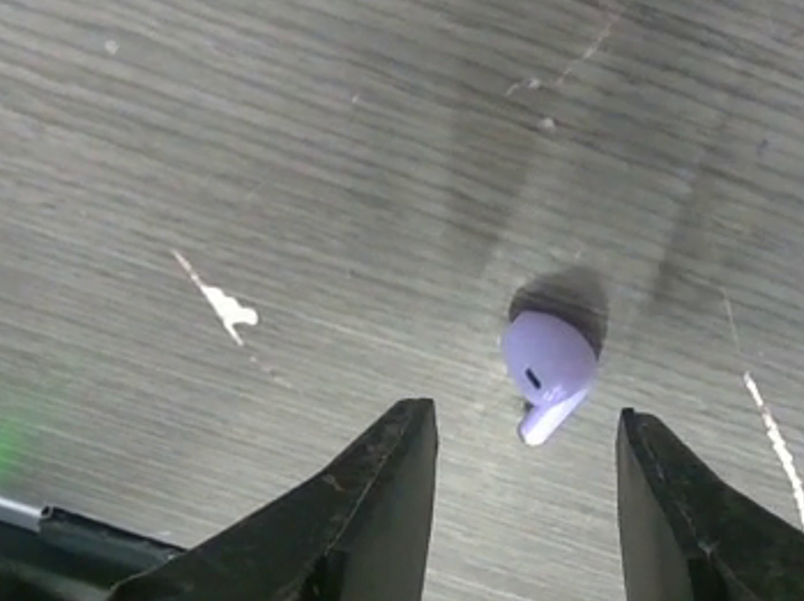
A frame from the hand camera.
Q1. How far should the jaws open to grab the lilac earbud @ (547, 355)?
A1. 0.014 m wide.

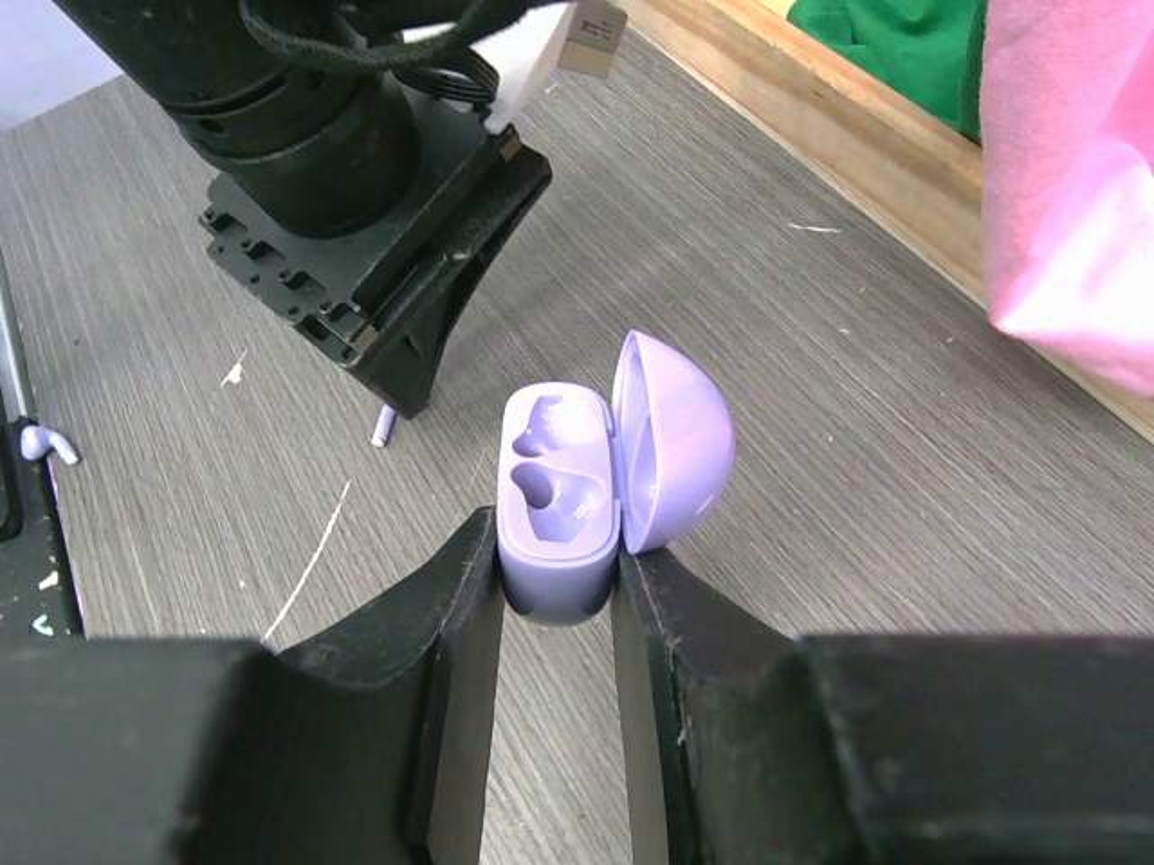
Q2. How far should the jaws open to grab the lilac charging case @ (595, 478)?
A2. 0.044 m wide.

